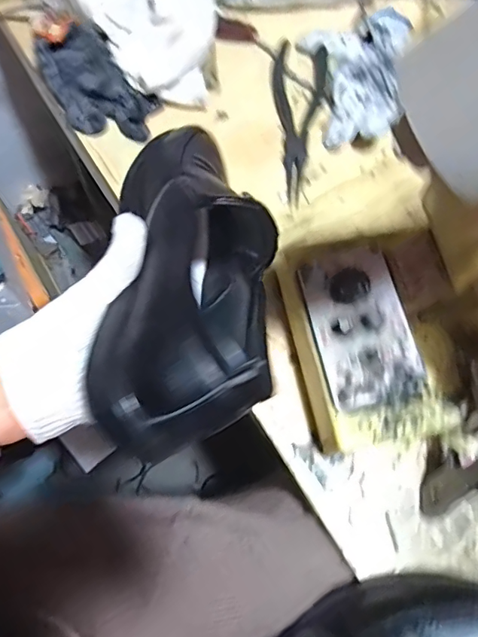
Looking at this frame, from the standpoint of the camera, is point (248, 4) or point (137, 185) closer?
point (137, 185)

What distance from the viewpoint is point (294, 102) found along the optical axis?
53.4 cm

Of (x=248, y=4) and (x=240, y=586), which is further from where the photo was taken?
(x=248, y=4)

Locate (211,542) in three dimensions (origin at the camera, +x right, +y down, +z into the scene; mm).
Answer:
(-21, 171, 384)

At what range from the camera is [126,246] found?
0.990 feet

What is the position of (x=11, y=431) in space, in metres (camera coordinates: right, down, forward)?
(-0.133, 0.066, 0.292)

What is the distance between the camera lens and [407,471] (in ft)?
1.328

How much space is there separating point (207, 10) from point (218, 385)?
0.455 metres

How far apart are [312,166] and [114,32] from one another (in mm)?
245

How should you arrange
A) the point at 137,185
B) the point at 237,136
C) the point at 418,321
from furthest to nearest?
the point at 237,136, the point at 418,321, the point at 137,185

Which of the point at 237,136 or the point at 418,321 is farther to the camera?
the point at 237,136

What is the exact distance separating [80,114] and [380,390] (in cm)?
39.1

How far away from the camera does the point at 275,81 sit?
54.0cm

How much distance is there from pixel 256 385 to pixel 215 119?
1.199ft

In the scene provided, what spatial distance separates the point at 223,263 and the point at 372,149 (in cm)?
23.4

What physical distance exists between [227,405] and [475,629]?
233 mm

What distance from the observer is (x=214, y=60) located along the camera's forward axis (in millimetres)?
527

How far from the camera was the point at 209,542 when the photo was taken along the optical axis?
0.383 meters

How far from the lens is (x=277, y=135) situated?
517 millimetres

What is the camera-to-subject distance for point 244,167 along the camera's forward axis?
48.9 cm

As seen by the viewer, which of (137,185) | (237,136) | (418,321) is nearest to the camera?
(137,185)

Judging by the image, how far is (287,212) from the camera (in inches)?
18.99

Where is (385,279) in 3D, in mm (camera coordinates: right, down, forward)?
(111, -29, 379)
